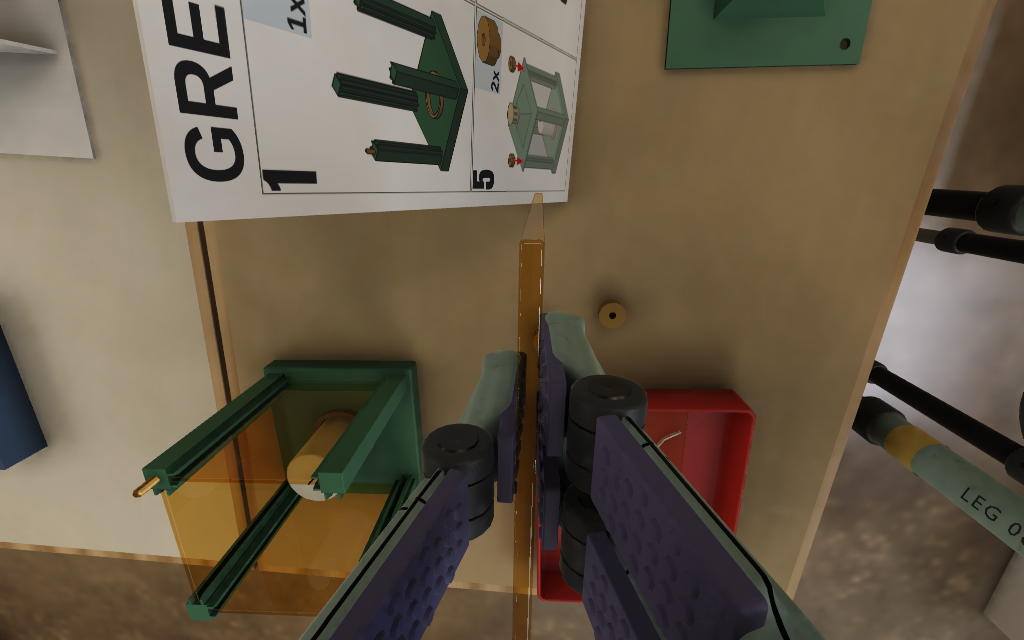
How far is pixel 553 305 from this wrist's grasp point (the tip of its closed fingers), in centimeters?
30.6

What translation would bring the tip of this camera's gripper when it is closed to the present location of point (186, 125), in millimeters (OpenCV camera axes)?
(-114, -88, 20)

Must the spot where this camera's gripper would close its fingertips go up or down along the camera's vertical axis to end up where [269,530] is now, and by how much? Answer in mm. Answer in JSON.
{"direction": "down", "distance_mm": 170}

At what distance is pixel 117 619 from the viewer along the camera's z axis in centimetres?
182.4

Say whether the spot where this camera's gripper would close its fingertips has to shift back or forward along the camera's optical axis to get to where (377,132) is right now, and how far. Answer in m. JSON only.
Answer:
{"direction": "forward", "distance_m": 0.084}

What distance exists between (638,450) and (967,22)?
1.622 ft

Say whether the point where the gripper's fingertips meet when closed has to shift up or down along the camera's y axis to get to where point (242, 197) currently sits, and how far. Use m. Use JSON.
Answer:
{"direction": "up", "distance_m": 0.070}

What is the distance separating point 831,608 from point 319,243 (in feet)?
6.925

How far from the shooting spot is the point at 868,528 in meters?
1.500

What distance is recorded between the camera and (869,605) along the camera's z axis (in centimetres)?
160.3

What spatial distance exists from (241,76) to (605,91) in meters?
0.292

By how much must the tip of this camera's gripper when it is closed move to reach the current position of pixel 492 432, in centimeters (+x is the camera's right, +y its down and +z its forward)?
(-1.0, 0.2, -2.5)

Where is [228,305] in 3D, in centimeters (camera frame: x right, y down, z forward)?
(-28.3, -1.4, 44.7)

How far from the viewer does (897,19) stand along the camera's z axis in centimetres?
34.4

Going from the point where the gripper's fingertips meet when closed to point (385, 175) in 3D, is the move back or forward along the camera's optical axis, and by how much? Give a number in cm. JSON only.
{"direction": "forward", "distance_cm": 9.3}

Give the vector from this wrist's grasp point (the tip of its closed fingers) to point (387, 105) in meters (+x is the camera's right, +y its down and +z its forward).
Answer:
(-0.065, -0.126, 0.085)

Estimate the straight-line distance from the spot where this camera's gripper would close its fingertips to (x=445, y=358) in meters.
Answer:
0.333

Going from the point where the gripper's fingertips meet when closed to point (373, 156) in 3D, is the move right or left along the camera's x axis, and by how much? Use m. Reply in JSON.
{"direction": "left", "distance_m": 0.071}

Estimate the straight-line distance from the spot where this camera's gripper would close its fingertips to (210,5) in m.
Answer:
0.165

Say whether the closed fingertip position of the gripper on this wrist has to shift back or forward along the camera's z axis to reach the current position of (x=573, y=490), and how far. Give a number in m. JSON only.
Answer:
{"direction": "back", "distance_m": 0.031}
